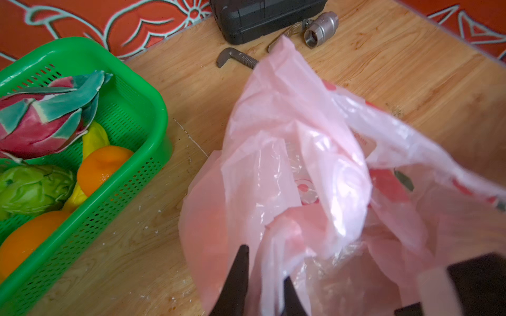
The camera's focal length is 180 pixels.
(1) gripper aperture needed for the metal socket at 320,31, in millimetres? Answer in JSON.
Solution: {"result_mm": 44}
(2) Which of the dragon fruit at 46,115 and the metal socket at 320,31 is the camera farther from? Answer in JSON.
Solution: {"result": "metal socket"}
